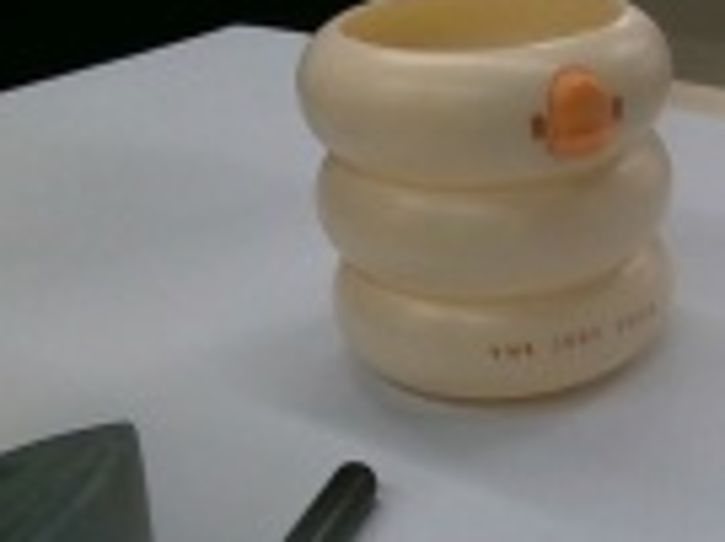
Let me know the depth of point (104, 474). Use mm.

84

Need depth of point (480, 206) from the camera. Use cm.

30.2

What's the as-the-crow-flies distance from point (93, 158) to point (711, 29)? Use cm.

137.2

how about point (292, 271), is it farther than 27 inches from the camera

No.

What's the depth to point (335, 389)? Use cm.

35.1

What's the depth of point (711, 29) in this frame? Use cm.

174.1

